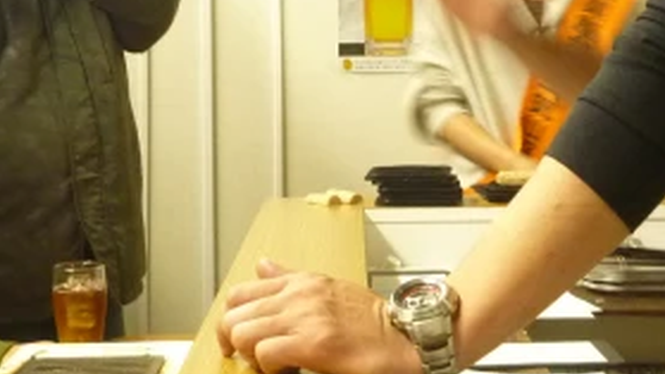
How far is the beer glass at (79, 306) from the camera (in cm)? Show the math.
Edges: (79, 260), (79, 342)
Physical span ≈ 11.3 cm
Apparent span = 342 - 260 = 82 px
Focal length ≈ 1290 px
Distance from the camera = focal length · physical span / apparent span = 1290 · 11.3 / 82 = 177.8 cm
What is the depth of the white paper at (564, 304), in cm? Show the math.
Edges: (540, 313), (598, 312)
Physical span ≈ 8.6 cm
Apparent span = √((598 - 540)² + (313 - 312)²) = 58 px
Distance from the camera = focal length · physical span / apparent span = 1290 · 8.6 / 58 = 191.3 cm
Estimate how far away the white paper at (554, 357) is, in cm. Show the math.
Edges: (480, 359), (622, 357)
Physical span ≈ 15.6 cm
Apparent span = √((622 - 480)² + (359 - 357)²) = 142 px
Distance from the camera = focal length · physical span / apparent span = 1290 · 15.6 / 142 = 141.7 cm
